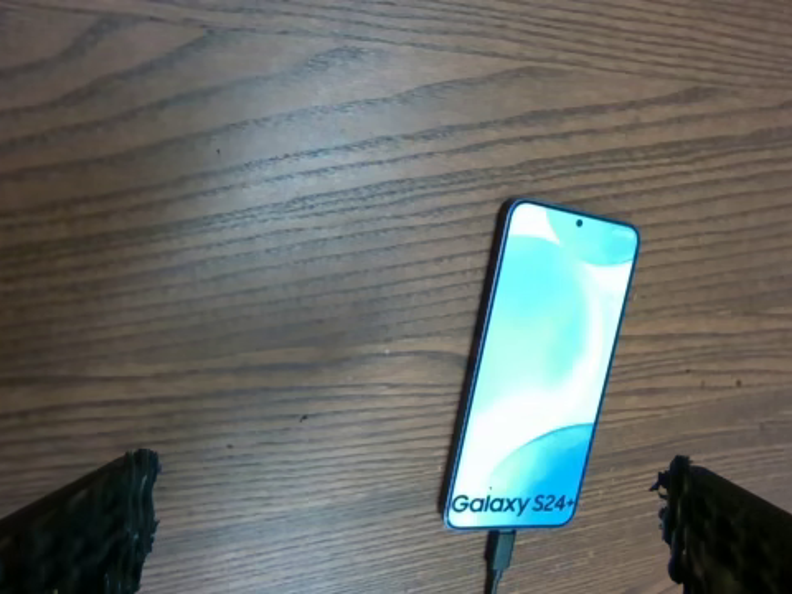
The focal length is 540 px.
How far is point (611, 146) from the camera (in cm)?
25.5
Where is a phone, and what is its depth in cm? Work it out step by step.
Position in the image: (566, 249)
Edges: (507, 527), (573, 212)
Apparent size = √((573 - 507)² + (527 - 212)²) = 322 px
Real size ≈ 15.5 cm
Distance from the camera = focal length × real size / apparent size = 540 × 15.5 / 322 = 26.0 cm
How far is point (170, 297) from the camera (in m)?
0.20
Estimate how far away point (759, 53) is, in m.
0.28
